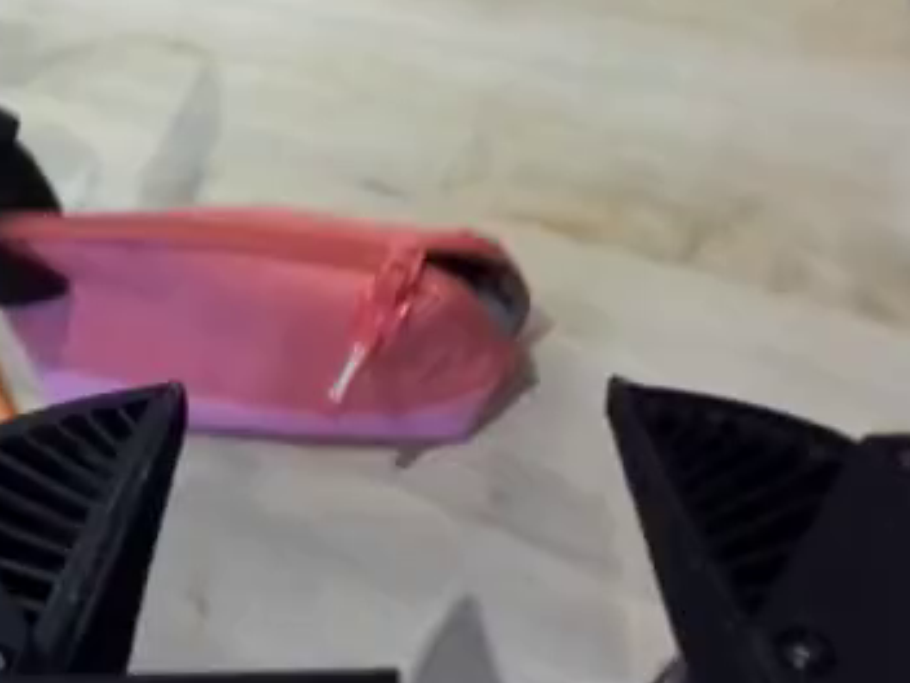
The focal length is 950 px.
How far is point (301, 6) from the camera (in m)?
0.545
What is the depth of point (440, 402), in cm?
36.8
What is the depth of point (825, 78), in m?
0.432
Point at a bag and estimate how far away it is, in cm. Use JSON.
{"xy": [332, 327], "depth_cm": 34.9}
